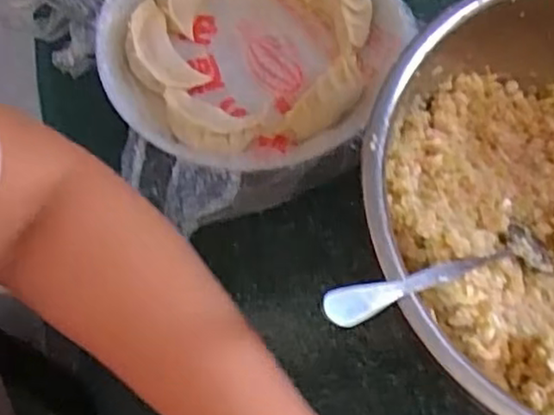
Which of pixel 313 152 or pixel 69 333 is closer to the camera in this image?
pixel 69 333

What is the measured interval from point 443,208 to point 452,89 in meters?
0.082

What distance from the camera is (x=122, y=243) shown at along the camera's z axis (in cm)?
29.4

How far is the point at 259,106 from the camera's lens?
448mm

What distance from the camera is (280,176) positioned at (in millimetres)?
408

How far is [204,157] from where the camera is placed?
416 mm

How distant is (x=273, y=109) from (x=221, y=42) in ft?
0.225

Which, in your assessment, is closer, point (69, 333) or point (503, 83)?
point (69, 333)

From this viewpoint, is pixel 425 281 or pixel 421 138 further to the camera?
pixel 421 138

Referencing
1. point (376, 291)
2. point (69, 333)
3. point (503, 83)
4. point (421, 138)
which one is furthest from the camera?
point (503, 83)

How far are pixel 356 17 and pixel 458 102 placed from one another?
0.102 metres

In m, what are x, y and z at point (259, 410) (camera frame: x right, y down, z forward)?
(-0.007, 0.083, 0.285)

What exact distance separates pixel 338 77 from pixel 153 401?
0.232m

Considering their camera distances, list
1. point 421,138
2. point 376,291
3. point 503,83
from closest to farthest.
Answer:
point 376,291 < point 421,138 < point 503,83

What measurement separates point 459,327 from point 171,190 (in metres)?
0.170

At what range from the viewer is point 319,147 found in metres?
0.413

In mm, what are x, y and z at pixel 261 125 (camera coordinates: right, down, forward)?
(-9, -52, 440)

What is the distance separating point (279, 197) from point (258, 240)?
3.2 centimetres

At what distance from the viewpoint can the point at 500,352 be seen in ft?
1.089

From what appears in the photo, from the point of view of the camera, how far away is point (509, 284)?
0.345m

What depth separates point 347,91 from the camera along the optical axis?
1.439ft

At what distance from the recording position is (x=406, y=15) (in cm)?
44.8

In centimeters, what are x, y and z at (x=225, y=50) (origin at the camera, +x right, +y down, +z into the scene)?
(-3.5, -10.7, 47.2)
